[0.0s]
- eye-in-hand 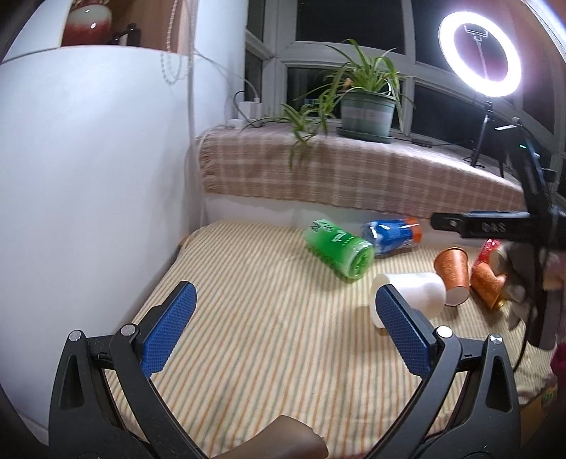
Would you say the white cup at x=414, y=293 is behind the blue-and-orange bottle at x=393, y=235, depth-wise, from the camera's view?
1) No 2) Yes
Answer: 1
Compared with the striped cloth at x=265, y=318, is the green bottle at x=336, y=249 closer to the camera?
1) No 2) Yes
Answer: 1
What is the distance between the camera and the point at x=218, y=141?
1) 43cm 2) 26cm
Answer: 1
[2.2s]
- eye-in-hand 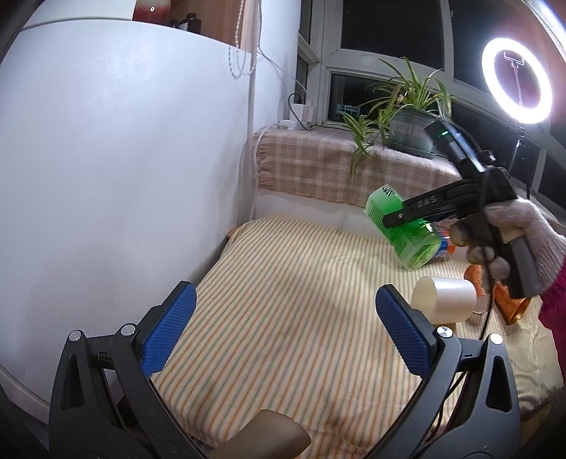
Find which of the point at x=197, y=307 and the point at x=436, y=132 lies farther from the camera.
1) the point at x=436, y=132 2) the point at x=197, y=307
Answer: 2
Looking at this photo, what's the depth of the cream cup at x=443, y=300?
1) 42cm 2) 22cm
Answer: 2
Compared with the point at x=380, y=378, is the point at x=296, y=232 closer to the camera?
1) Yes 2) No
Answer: 2
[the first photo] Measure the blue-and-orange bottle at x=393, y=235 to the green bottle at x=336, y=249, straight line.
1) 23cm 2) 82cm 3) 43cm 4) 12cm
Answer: 4
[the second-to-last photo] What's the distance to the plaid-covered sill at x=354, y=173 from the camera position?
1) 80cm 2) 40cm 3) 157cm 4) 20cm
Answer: 2
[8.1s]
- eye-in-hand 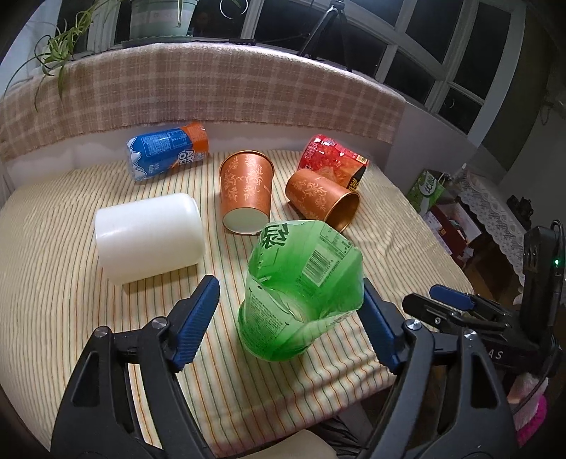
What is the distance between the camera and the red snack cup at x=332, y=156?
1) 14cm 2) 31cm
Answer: 2
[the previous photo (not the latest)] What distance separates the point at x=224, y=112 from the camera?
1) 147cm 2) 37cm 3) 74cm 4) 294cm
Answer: 2
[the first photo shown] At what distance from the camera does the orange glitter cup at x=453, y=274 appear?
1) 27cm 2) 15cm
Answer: 1
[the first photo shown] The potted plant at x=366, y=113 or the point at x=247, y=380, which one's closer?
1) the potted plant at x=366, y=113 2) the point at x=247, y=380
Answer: 2
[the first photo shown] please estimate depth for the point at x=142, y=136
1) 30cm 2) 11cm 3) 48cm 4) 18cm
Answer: 1
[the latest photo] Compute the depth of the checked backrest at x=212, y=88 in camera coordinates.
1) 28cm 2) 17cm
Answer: 1
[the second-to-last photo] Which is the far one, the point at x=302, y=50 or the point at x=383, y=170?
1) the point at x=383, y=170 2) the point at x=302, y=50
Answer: 2
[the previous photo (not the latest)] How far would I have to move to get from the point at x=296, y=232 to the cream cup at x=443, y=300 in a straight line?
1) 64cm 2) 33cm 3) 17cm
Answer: 2
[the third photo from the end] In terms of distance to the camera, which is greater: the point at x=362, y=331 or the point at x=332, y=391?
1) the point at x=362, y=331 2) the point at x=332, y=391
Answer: 1
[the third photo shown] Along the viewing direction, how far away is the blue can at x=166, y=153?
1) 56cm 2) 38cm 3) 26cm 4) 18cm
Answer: 3
